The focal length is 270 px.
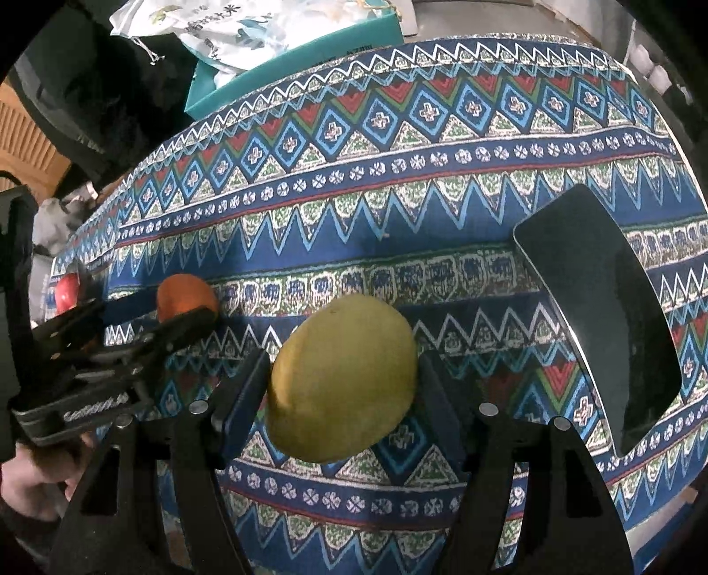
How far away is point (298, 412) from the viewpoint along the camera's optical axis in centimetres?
8.5

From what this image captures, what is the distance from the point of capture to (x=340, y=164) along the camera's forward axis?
179 millimetres

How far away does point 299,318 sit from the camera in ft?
0.546

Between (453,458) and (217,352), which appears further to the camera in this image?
(217,352)

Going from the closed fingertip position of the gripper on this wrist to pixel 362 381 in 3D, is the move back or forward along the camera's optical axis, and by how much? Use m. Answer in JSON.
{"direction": "back", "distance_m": 0.039}

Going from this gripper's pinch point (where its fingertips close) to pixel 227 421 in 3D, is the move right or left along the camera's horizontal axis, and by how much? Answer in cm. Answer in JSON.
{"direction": "left", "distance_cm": 3.5}

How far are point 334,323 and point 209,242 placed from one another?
15.8 cm

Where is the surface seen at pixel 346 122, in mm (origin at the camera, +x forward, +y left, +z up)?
(179, -3, 123)

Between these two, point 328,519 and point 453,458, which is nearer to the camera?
point 453,458

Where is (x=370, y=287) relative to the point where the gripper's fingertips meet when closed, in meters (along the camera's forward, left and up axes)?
(0.028, -0.015, 0.036)

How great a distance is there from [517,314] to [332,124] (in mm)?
181

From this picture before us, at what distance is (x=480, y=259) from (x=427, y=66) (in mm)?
155

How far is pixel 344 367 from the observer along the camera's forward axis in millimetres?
89

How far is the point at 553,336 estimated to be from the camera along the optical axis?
0.372ft

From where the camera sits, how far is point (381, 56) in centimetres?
15.8

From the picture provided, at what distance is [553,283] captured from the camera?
0.368 ft

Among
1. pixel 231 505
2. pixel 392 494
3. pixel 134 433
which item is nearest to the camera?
pixel 134 433

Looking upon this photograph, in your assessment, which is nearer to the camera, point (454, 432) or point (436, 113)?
point (454, 432)

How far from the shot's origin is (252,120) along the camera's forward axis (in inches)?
7.93

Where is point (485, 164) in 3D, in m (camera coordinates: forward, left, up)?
(0.146, -0.092, 0.079)

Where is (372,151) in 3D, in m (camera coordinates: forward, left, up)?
(0.173, -0.021, 0.094)

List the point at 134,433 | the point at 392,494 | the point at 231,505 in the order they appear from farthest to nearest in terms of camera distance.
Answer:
the point at 231,505 → the point at 392,494 → the point at 134,433

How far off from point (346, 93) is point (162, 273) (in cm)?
22.0

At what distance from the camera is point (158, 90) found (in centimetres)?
37.8

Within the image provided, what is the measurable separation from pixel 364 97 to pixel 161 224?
8.62 inches

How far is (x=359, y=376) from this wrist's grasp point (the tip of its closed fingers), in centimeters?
3.9
